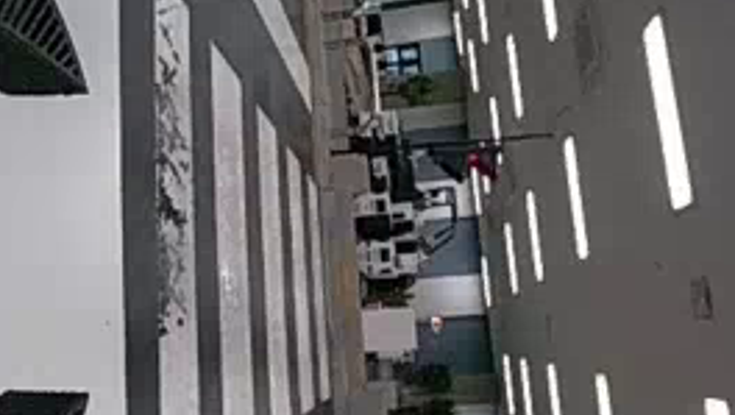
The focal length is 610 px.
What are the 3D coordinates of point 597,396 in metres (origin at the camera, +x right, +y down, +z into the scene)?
(2.271, 1.903, 6.224)

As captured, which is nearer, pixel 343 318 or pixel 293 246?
pixel 293 246

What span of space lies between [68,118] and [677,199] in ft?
13.63

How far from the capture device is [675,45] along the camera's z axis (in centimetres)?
401.2

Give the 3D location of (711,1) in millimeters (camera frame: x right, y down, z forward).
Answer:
(1845, -1112, 3556)

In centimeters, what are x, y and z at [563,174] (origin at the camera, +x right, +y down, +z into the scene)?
(211.9, -35.5, 693.5)

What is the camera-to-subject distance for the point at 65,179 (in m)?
0.48

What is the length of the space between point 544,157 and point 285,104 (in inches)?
150.13

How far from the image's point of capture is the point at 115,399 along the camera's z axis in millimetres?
509

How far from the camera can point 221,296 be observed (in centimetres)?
305.2

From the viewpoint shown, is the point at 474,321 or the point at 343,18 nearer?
the point at 343,18

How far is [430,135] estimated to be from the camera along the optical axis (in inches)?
567.61

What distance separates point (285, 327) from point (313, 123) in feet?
9.59

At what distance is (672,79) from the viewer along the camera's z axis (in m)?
4.09

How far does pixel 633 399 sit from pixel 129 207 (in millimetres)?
4603

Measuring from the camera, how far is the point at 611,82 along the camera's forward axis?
17.291ft

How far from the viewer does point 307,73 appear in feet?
21.72

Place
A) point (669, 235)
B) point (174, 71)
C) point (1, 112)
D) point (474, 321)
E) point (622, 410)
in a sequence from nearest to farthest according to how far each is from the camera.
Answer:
point (1, 112) → point (174, 71) → point (669, 235) → point (622, 410) → point (474, 321)

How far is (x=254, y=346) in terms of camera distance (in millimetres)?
3586

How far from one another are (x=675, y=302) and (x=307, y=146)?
351.8 centimetres

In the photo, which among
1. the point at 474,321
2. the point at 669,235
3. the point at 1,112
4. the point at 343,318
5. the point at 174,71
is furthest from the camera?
the point at 474,321

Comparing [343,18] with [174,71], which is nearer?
[174,71]

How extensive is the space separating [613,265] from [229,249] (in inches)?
142.05
